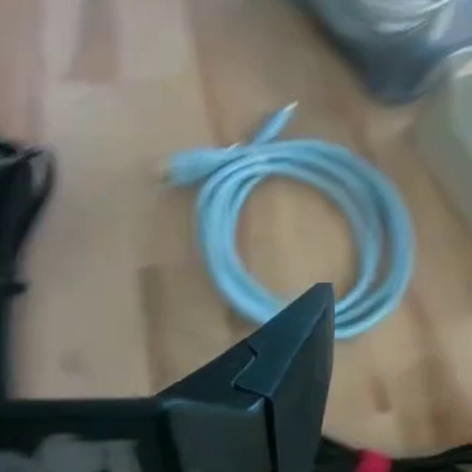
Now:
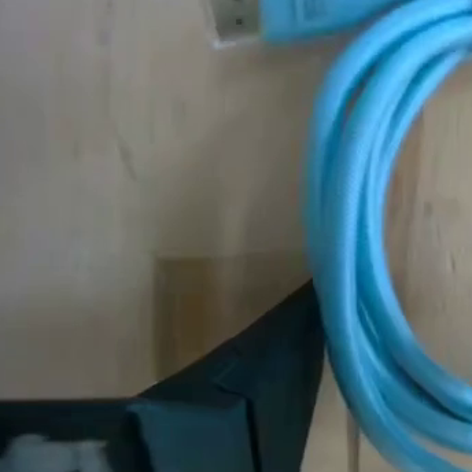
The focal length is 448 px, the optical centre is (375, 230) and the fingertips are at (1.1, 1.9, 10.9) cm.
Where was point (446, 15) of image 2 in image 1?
[246, 165]
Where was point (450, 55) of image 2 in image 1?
[251, 179]
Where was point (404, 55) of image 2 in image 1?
[230, 180]
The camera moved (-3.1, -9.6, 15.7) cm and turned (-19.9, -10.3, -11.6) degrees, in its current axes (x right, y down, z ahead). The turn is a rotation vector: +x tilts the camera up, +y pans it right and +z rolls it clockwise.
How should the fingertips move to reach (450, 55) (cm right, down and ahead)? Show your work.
Match in image 1: (251, 179)
Lens distortion: small
Without the rotation = (251, 179) rotated by (19.9, 10.3, 11.6) degrees = (356, -6)
Disparity in x = 356 - 450 = -94 px
Pixels from centre = 356 - 375 = -19 px
Depth = (focal length * move right - pixels from centre * move ahead) / disparity = (448 * (-3.1) - (-19) * 15.7) / (-94) = (-1388.8 - (-298.3)) / (-94) = -1090.5 / (-94) = 11.6 cm
Right of the camera = (x - centre x) * depth / focal length = (450 - 375) * 11.6 / 448 = 1.9 cm
Down from the camera = (y - centre y) * depth / focal length = (55 - 230) * 11.6 / 448 = -4.5 cm
From the fingertips = (right, down, depth) - fingertips = (1.9, -4.5, 11.6) - (1.1, 1.9, 10.9) = (0.8, -6.4, 0.7) cm
If I closed now, would that point be between the fingertips? no
